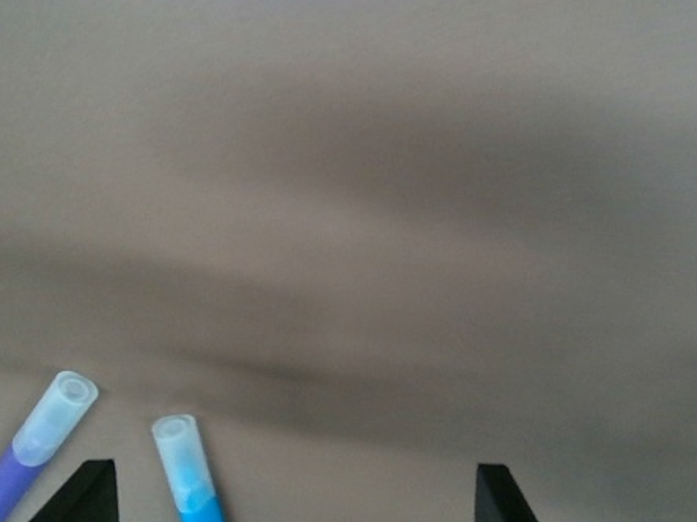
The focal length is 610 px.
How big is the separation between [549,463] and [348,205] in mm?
129

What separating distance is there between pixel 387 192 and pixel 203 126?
6.0 cm

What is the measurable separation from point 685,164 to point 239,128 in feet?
0.45

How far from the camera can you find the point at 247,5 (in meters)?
0.17

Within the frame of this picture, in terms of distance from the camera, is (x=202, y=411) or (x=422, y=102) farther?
(x=202, y=411)

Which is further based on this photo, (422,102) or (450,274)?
(450,274)

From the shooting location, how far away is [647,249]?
19.9 cm

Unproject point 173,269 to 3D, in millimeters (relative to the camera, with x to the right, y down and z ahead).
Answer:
(-58, 3, 201)

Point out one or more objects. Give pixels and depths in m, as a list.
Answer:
- purple pen (18, 475): 0.225 m

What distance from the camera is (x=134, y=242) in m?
0.20

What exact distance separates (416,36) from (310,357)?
111 millimetres

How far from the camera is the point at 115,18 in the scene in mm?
171

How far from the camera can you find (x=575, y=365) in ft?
0.71

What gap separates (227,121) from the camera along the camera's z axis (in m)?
0.18

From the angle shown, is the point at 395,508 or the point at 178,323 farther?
the point at 395,508

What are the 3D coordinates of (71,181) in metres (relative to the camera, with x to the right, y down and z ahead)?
(-0.087, -0.025, 0.189)

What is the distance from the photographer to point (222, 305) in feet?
0.68

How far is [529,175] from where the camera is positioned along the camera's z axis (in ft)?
0.62
